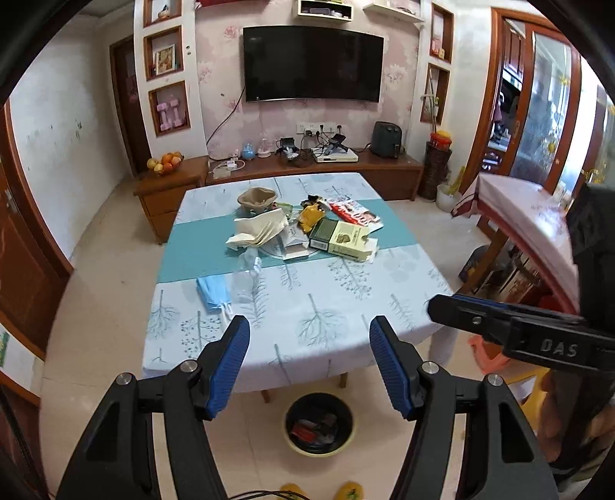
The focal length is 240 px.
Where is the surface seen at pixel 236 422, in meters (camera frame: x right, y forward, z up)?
(-0.290, 0.784, -0.667)

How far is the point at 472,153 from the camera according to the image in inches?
63.34

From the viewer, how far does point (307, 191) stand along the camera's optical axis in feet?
2.469

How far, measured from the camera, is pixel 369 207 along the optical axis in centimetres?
69.4

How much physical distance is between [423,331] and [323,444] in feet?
2.078

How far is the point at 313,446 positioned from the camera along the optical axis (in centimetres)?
67.8

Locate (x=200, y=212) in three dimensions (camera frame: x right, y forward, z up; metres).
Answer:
(-0.325, 0.661, 0.146)

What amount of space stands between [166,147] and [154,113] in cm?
29.7

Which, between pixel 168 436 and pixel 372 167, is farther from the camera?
pixel 372 167

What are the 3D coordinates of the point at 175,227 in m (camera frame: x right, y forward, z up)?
(-0.383, 0.613, 0.099)

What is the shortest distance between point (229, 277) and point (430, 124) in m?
2.293

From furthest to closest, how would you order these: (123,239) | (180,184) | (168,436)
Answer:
(123,239) → (180,184) → (168,436)

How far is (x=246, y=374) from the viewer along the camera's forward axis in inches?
14.87

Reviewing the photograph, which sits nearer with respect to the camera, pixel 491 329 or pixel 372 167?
pixel 491 329

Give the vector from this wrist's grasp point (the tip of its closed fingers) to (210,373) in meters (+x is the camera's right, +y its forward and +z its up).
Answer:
(-0.033, -0.059, -0.005)

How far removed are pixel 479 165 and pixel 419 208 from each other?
2.530 feet

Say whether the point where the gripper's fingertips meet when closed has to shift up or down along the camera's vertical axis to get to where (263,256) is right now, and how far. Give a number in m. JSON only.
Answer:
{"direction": "up", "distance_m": 0.045}

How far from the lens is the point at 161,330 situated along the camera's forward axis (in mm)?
388

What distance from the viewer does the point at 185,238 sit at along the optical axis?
1.897 ft

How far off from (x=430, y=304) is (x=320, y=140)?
6.400ft

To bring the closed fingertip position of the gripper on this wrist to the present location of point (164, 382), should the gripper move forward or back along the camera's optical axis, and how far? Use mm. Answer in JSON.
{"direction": "back", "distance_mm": 68}

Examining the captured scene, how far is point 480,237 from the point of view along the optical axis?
1.713 m

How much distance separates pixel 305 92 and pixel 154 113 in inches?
44.56

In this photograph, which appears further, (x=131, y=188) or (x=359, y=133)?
(x=131, y=188)

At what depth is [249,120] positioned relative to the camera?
1559mm

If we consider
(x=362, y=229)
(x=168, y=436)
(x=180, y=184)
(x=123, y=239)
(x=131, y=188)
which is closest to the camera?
(x=168, y=436)

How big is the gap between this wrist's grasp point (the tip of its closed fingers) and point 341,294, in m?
0.344
